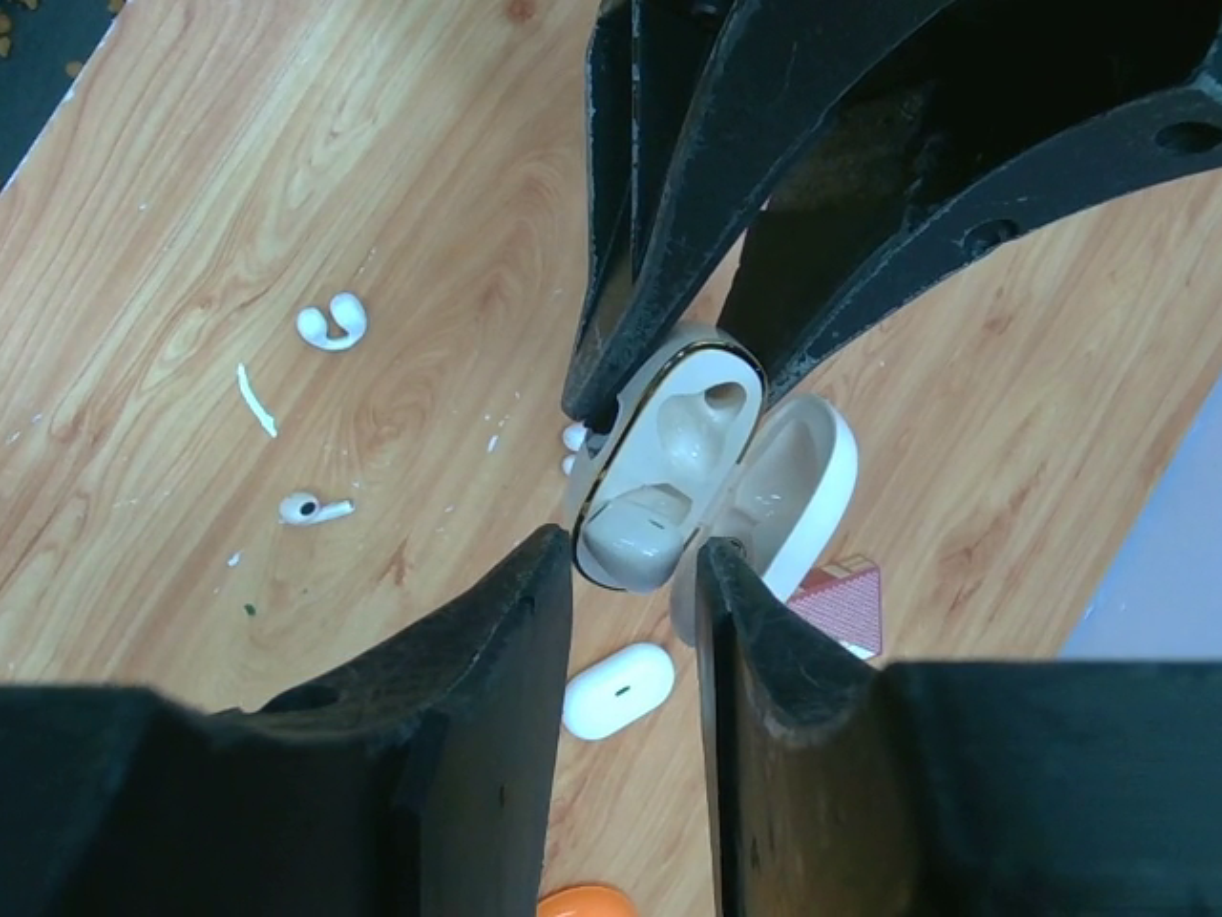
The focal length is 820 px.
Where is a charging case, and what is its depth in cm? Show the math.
Pixel: (697, 472)
Edge pixels: (613, 428), (816, 561)
Apparent size = √((816 - 613)² + (561 - 428)²) = 243 px
Actual size ≈ 4.3 cm
Depth = focal length · actual size / apparent size = 820 · 4.3 / 243 = 14.5 cm
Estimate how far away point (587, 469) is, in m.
0.157
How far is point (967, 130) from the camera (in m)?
0.126
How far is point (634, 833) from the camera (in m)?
0.502
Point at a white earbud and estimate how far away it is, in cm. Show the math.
Pixel: (348, 314)
Edge pixels: (303, 338), (365, 311)
Apparent size = √((365 - 303)² + (338 - 311)²) = 68 px
Actual size ≈ 2.8 cm
Depth = focal length · actual size / apparent size = 820 · 2.8 / 68 = 33.8 cm
